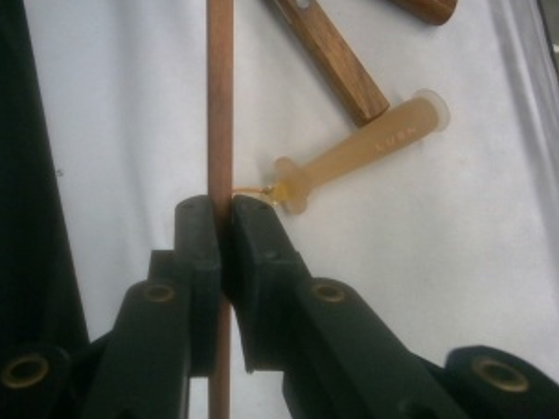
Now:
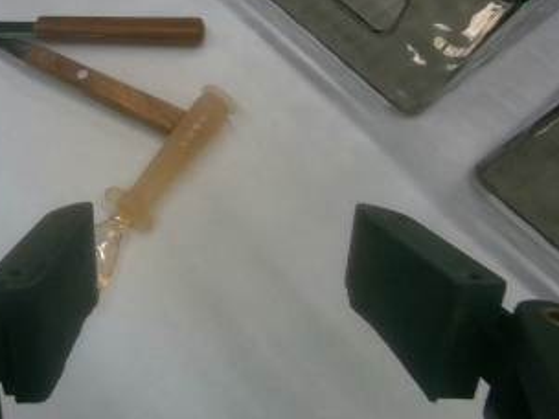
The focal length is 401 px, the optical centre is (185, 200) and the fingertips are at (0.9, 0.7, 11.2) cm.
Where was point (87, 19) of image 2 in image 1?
out of view
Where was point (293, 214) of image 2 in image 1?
[433, 263]
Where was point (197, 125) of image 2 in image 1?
[402, 135]
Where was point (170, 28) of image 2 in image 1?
out of view
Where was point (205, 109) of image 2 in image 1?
[416, 118]
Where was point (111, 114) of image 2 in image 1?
[307, 63]
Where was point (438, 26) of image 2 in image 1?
out of view
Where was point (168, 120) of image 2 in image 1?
[369, 107]
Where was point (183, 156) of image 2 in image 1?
[367, 157]
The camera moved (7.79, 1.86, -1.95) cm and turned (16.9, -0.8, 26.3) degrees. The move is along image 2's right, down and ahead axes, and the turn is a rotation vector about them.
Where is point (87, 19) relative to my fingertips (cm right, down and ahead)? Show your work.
Match in image 1: out of view, so can't triangulate
Depth ≈ 22.9 cm
Right of the camera = (x − centre x) × depth / focal length = (87 − 185) × 22.9 / 401 = -5.6 cm
Down from the camera = (y − centre y) × depth / focal length = (19 − 200) × 22.9 / 401 = -10.3 cm
Offset = (right, down, depth) − fingertips = (-5.6, -10.3, 22.9) − (0.9, 0.7, 11.2) = (-6.5, -11.0, 11.7) cm
Between the fingers? no
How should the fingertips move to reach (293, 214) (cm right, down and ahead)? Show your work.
Match in image 1: (433, 263)
Lens distortion: small
Without the rotation = (433, 263) rotated by (-16.9, 0.8, -26.3) degrees = (483, 260)
Parallax in x = 483 − 293 = 190 px
Pixels from centre = 483 − 185 = 298 px
Depth = (focal length × move right − pixels from centre × move ahead) / parallax = (401 × 7.79 − 298 × (-1.95)) / 190 = (3123.79 − (-581.1)) / 190 = 3704.89 / 190 = 19.5 cm
Right of the camera = (x − centre x) × depth / focal length = (293 − 185) × 19.5 / 401 = 5.3 cm
Down from the camera = (y − centre y) × depth / focal length = (214 − 200) × 19.5 / 401 = 0.7 cm
Offset = (right, down, depth) − fingertips = (5.3, 0.7, 19.5) − (0.9, 0.7, 11.2) = (4.4, 0.0, 8.3) cm
Between the fingers? no
